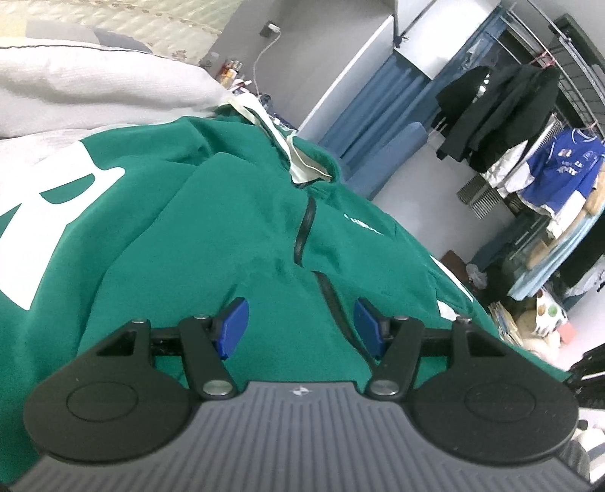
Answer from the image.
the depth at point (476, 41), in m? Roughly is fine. Maybe 1.33 m.
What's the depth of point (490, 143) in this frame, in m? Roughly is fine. Point (490, 143) sits about 1.09 m away.
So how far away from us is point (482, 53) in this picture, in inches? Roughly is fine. That's 51 in.
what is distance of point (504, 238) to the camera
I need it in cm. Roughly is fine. 185 cm.
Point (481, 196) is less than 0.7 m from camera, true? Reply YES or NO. NO
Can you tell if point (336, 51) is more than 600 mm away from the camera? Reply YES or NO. YES
